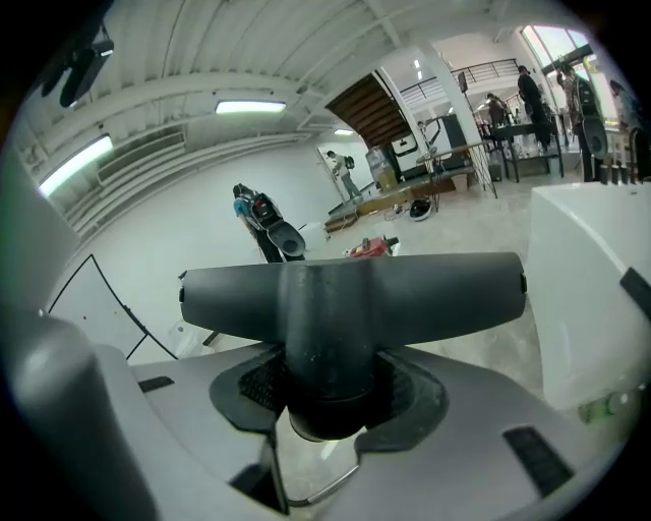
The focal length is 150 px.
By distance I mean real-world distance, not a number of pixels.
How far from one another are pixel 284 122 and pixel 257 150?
32.07 inches

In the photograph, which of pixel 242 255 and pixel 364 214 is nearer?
pixel 242 255

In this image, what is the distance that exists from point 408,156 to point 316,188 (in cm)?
232.0

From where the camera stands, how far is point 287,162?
10.849 ft

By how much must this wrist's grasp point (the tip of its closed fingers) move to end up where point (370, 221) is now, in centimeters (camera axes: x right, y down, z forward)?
(78.5, -82.9, 265.9)

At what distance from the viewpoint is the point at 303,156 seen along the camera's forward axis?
3.609 meters

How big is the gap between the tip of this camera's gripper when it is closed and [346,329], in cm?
3.5

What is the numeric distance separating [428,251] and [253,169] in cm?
349.2

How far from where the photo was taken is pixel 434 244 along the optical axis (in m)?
1.296

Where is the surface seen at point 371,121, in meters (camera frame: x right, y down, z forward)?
(0.971, -3.205, 2.708)

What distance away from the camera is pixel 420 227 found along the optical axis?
1694 millimetres

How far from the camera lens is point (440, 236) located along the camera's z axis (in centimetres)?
134.0

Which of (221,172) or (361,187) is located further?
(361,187)

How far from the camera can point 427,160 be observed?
4.921 feet

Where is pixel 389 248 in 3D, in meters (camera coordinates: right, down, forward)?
(0.396, -0.094, 0.976)

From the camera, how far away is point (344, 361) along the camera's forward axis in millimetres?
77

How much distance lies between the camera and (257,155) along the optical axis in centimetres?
285.0

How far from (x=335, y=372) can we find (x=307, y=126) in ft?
14.148

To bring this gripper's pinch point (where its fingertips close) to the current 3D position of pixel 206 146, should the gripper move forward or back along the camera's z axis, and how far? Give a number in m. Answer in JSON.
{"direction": "forward", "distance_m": 1.841}

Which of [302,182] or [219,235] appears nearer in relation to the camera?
[219,235]

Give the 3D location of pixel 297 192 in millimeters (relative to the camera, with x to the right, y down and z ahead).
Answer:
(-745, -1675, 3459)

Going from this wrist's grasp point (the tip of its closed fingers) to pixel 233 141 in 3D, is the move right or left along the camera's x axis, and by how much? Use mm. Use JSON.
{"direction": "left", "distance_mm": 1754}

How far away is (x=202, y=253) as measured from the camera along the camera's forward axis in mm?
2191

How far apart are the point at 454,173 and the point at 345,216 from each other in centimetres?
234.0

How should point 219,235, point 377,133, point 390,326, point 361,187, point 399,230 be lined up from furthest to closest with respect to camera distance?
point 361,187 > point 377,133 > point 219,235 > point 399,230 > point 390,326

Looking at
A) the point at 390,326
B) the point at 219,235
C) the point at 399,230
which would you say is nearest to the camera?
the point at 390,326

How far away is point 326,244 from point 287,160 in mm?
2368
